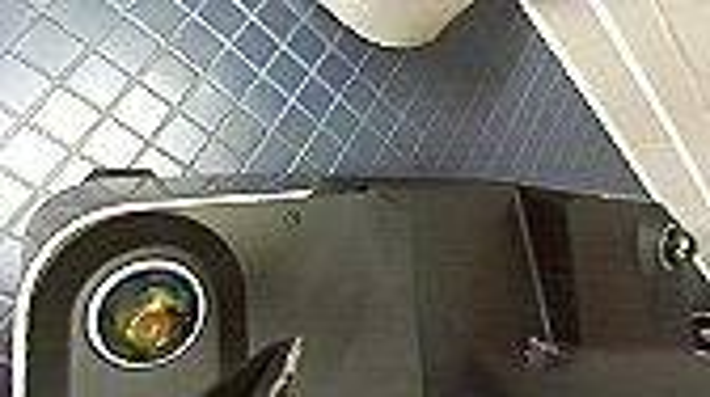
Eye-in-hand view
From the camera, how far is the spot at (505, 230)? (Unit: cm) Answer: 39.3 cm
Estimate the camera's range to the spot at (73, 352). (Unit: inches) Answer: 7.1 in
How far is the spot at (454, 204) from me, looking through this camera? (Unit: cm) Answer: 37.5 cm
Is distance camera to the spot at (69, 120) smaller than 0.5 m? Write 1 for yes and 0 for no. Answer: 1
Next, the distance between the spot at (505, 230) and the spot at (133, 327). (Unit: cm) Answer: 34.1 cm
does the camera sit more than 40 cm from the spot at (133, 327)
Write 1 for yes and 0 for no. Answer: 0
